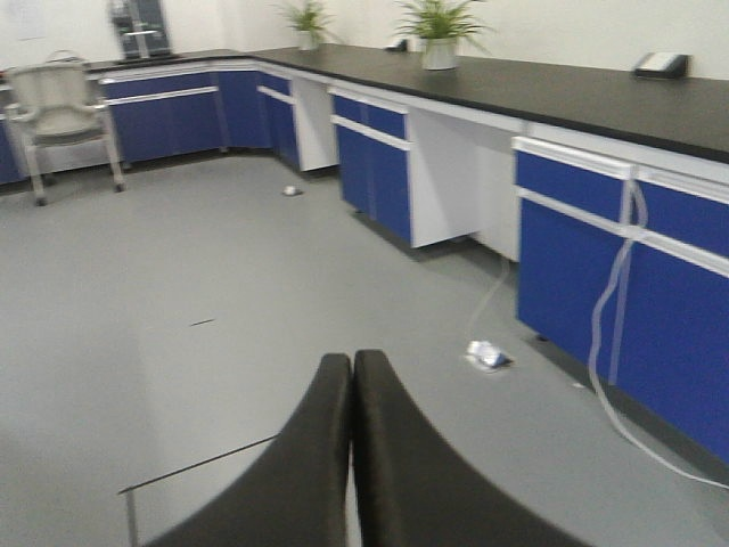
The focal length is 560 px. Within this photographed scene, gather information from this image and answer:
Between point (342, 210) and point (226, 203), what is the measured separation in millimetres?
777

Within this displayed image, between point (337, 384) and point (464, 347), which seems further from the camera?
point (464, 347)

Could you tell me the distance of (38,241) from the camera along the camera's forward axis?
10.051 ft

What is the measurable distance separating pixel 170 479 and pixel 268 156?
3.27 metres

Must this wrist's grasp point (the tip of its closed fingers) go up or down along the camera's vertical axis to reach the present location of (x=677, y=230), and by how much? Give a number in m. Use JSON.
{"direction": "up", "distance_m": 0.065}

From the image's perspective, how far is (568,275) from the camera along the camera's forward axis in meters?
1.55

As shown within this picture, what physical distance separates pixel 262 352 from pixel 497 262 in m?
1.10

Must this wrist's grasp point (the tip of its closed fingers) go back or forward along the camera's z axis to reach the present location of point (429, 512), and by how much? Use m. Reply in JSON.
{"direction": "back", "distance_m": 0.057}

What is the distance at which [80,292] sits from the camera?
2456 mm

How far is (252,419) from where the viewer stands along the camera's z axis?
1.60 m

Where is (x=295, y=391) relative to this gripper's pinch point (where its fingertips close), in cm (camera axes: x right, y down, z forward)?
(-17.0, 41.0, 158.6)

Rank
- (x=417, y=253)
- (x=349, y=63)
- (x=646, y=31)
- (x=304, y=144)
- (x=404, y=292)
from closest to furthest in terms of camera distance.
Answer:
(x=646, y=31) < (x=404, y=292) < (x=417, y=253) < (x=349, y=63) < (x=304, y=144)

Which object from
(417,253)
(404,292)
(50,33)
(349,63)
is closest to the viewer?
(404,292)

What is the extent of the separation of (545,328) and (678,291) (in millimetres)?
525

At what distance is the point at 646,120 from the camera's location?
4.270ft

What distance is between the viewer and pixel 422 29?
93.98 inches

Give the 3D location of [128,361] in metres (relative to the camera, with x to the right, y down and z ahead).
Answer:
(-0.766, 0.394, 1.929)

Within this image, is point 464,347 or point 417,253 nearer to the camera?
point 464,347

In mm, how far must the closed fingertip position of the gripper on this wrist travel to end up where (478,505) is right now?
58

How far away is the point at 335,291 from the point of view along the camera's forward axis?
7.458ft

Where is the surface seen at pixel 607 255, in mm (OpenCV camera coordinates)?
(639, 22, 1399)

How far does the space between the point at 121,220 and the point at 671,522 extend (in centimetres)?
300.4

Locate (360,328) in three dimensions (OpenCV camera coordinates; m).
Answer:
(0.034, 0.293, 2.005)

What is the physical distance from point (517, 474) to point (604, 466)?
21.2 centimetres

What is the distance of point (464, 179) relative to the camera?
2382mm

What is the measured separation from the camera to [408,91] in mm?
2089

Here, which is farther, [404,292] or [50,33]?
[50,33]
